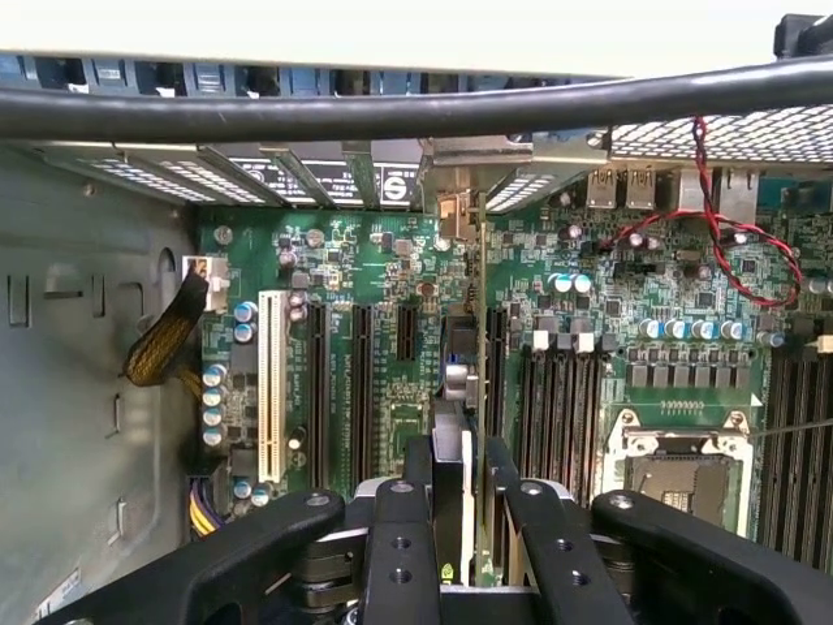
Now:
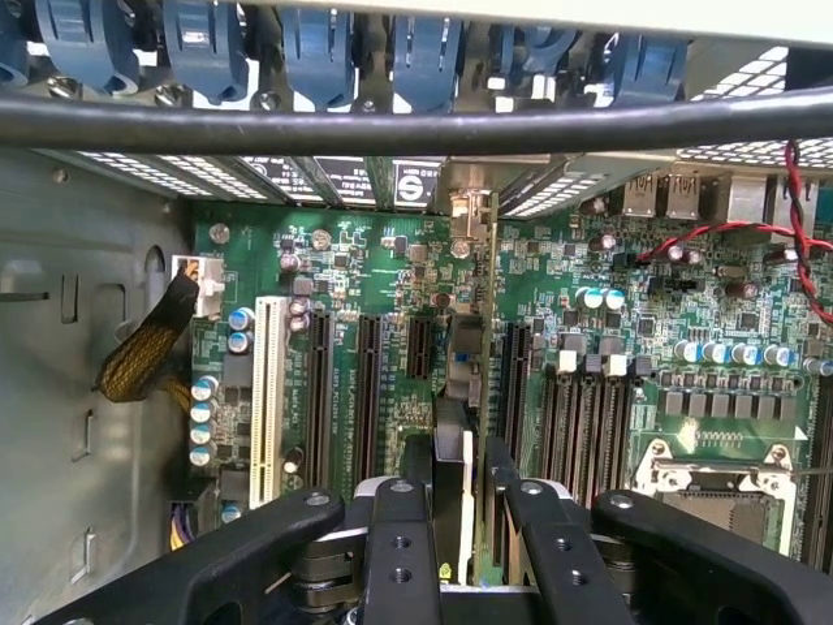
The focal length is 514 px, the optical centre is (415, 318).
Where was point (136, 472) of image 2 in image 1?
[157, 450]
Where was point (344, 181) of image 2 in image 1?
[334, 184]
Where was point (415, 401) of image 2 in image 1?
[406, 382]
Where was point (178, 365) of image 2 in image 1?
[190, 355]
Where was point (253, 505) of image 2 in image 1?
[262, 480]
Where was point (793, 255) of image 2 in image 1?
[741, 239]
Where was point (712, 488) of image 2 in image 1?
[677, 452]
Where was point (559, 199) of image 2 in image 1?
[523, 196]
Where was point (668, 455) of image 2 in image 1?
[636, 423]
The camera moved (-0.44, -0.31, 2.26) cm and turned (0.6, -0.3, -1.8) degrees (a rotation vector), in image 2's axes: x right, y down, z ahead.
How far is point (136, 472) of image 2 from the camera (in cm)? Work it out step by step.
Same point in image 1: (157, 450)
Lens distortion: small
With the camera's turn undone = (157, 450) rotated by (-0.6, 0.3, 1.8) degrees = (156, 447)
Shift in y = 447 - 472 = -25 px
Pixels from centre = 447 - 318 = 129 px
Depth = (focal length * move down - pixels from centre * move ahead) / shift = (514 * (-0.31) - 129 * 2.26) / (-25) = (-159.34 - 291.54) / (-25) = -450.88 / (-25) = 18.0 cm
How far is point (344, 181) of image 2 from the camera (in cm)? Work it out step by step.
Same point in image 1: (334, 184)
Lens distortion: small
With the camera's turn undone = (334, 184) rotated by (-0.6, 0.3, 1.8) degrees = (341, 187)
Shift in y = 187 - 181 = 6 px, too small to triangulate
Depth by eye: about 16.6 cm
